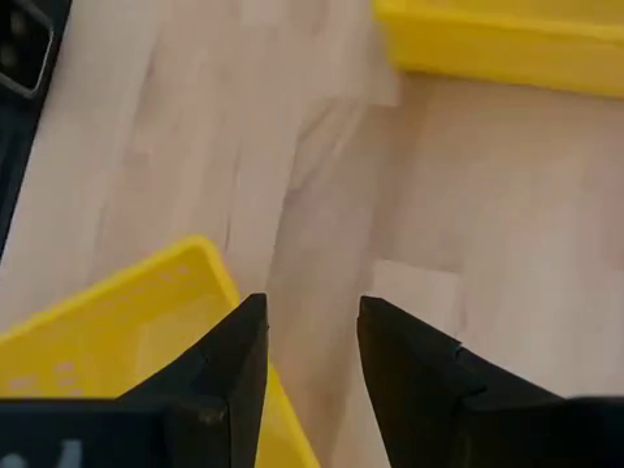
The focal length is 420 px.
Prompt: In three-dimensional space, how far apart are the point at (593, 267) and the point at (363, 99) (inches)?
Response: Approximately 5.4 inches

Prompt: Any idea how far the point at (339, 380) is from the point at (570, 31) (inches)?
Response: Approximately 6.8 inches

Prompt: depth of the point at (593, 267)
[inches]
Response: Approximately 8.3 inches

